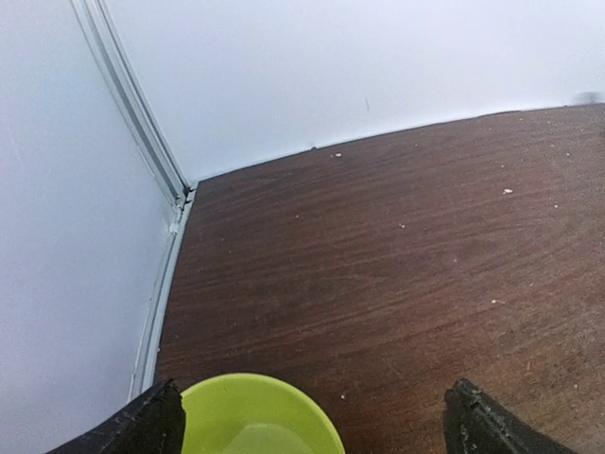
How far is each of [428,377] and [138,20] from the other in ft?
1.62

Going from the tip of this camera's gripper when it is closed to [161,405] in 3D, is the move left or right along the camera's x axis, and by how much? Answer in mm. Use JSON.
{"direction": "left", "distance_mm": 46}

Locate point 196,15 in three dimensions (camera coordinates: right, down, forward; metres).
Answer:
(-0.145, -0.279, 0.318)

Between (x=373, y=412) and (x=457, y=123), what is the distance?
400 millimetres

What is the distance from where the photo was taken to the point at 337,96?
41.6 cm

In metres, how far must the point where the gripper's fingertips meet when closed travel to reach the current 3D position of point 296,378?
0.12

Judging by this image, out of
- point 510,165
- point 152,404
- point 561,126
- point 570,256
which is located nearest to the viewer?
point 152,404

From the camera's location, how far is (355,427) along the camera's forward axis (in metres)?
0.17

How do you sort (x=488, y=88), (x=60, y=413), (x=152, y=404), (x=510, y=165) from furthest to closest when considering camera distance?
1. (x=488, y=88)
2. (x=510, y=165)
3. (x=60, y=413)
4. (x=152, y=404)

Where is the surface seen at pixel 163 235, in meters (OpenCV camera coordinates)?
(-0.200, -0.002, 0.402)

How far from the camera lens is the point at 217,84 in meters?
0.38

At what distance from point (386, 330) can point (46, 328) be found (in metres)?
0.26

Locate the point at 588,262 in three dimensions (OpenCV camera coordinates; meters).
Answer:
(0.241, 0.022, 0.203)

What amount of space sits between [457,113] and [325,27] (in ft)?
0.79

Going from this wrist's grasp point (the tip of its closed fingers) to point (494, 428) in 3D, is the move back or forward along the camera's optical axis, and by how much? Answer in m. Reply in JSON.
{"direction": "back", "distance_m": 0.032}

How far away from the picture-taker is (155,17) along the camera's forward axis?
30.9 centimetres

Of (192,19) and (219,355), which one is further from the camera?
(192,19)

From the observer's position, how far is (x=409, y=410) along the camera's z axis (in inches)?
6.74

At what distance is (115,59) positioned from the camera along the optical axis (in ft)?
1.05

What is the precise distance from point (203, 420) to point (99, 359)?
0.15 meters

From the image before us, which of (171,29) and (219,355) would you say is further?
(171,29)

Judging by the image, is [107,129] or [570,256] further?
[107,129]

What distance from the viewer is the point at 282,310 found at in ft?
0.82

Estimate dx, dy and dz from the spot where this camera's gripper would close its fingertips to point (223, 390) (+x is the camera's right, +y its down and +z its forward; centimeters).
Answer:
(-5.0, 3.3, 6.8)

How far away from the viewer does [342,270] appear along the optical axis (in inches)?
10.45

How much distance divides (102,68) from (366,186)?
0.37 metres

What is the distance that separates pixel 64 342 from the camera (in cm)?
19.7
